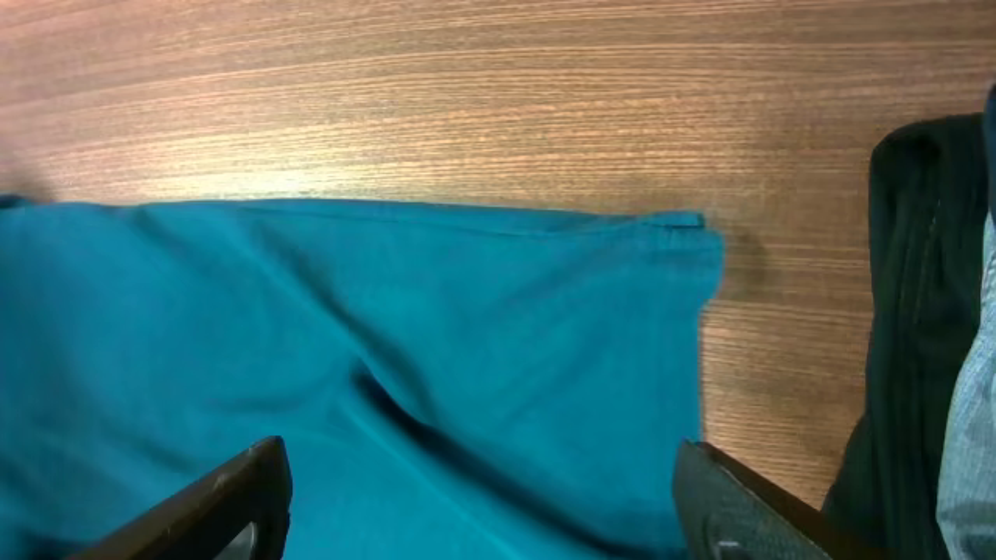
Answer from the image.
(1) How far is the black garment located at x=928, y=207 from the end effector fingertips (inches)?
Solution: 8 inches.
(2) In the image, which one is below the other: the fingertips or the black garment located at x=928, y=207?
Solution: The fingertips.
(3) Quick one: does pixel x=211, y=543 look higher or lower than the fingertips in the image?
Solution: Lower.
